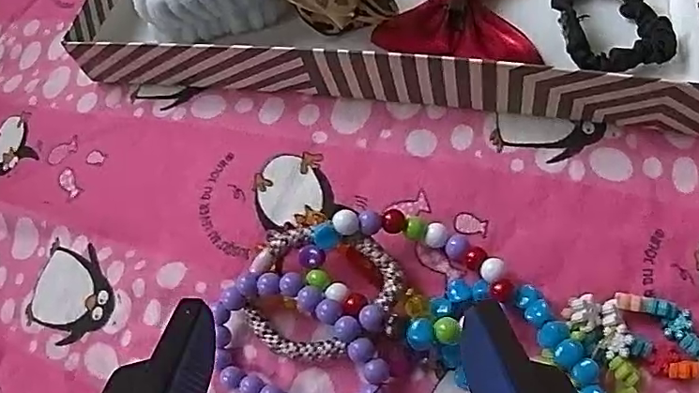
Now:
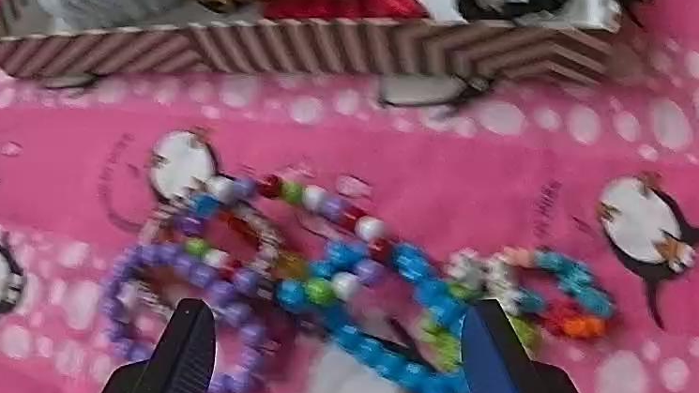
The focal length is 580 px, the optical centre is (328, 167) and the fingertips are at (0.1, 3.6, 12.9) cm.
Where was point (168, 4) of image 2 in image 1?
[270, 20]
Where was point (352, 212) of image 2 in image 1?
[474, 251]
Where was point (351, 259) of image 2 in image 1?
[469, 297]
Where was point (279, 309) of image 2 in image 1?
[400, 345]
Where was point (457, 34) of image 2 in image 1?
[578, 81]
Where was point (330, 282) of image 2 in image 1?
[455, 321]
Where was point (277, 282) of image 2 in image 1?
[403, 319]
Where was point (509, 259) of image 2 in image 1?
[620, 304]
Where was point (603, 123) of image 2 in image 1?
out of view
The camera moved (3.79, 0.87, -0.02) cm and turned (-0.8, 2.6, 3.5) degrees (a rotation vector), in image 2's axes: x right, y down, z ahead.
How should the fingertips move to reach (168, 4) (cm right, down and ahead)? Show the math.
In image 1: (270, 20)
Lens distortion: too large to triangulate
Estimated depth ≈ 30.0 cm
Right of the camera ≈ -8.8 cm
Down from the camera ≈ -9.0 cm
Offset = (right, down, depth) - fingertips = (-8.8, -9.0, 30.0) - (0.1, 3.6, 12.9) = (-8.9, -12.6, 17.1) cm
Between the fingers? no
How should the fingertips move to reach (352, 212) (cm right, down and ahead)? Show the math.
In image 1: (474, 251)
Lens distortion: small
Without the rotation = (474, 251) rotated by (0.8, -2.6, -3.5) degrees = (451, 234)
Shift in x = 451 - 352 = 99 px
Pixels from centre = 451 - 328 = 123 px
Depth = (focal length · move right - pixels from centre · move ahead) / shift = (580 · 3.79 - 123 · (-0.02)) / 99 = (2198.2 - (-2.46)) / 99 = 2200.66 / 99 = 22.2 cm
Right of the camera = (x - centre x) · depth / focal length = (352 - 328) · 22.2 / 580 = 0.9 cm
Down from the camera = (y - centre y) · depth / focal length = (212 - 167) · 22.2 / 580 = 1.7 cm
Offset = (right, down, depth) - fingertips = (0.9, 1.7, 22.2) - (0.1, 3.6, 12.9) = (0.8, -1.9, 9.3) cm
Between the fingers? no
